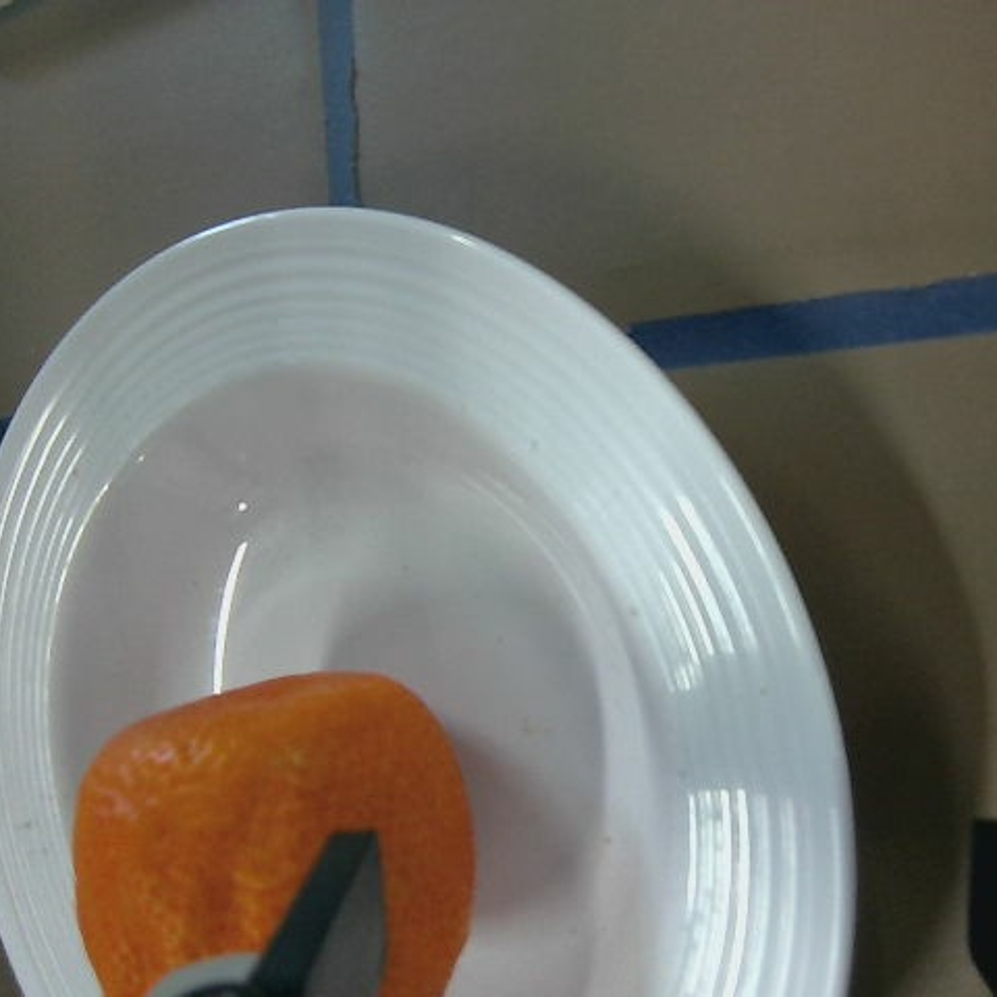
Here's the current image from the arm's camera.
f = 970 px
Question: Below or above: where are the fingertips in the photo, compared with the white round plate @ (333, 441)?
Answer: below

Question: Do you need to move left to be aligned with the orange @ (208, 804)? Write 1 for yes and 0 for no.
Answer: 1

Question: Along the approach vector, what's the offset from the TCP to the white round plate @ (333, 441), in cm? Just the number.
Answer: 5.3

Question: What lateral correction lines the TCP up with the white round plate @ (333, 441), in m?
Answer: left: 0.068

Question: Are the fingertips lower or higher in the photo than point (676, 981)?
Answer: higher

